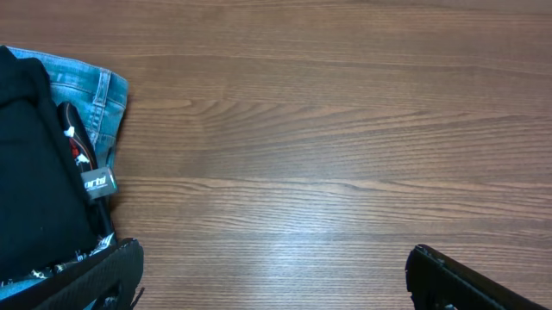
How far away from the viewer does the point at column 245, row 204 sit, in cm? -> 35.9
The point at column 296, row 148 — depth, in cm? -> 39.9
From the camera, how far is the point at column 503, row 143, in cm? -> 43.4
What's the as-the-crow-flies distance from the point at column 237, row 281 to the point at column 121, row 142, in cm? -> 23.9
how much further is the point at column 121, row 142 than the point at column 197, row 283 from the cam
Report lengths in cm. -> 6.1
How far are the point at column 503, row 143 and the point at column 80, row 130 from each other, in cm? -> 58.3
